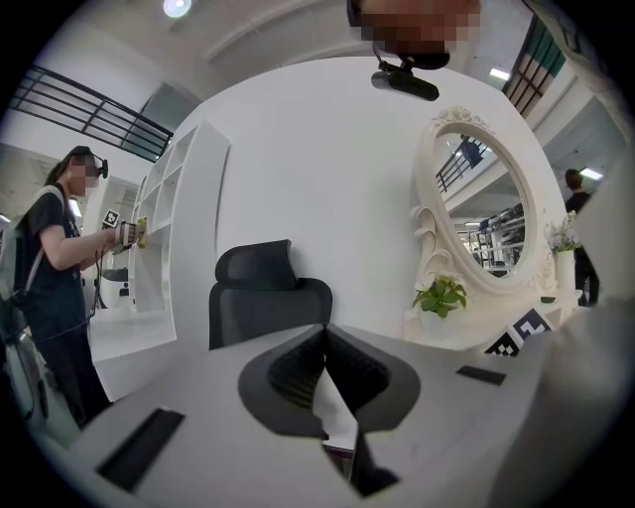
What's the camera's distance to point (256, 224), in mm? 636 mm
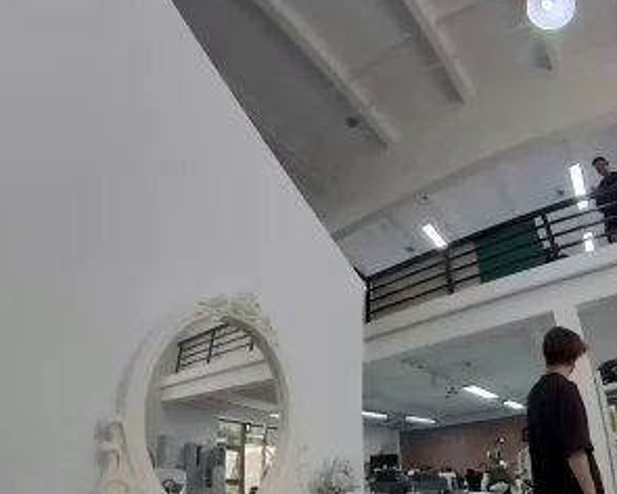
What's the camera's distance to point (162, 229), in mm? 984 mm
